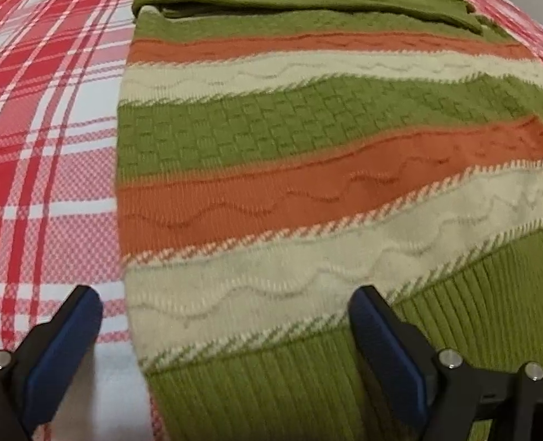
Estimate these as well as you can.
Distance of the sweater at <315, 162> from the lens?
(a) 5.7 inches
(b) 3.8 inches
a
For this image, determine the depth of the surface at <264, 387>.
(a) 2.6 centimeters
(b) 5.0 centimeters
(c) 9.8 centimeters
c
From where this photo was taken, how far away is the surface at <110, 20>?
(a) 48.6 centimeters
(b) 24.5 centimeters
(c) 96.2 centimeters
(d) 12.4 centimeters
b
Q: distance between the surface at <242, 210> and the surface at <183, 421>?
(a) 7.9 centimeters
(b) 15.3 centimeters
a
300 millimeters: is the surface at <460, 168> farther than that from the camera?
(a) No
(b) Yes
a
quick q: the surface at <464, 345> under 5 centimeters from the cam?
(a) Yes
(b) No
b
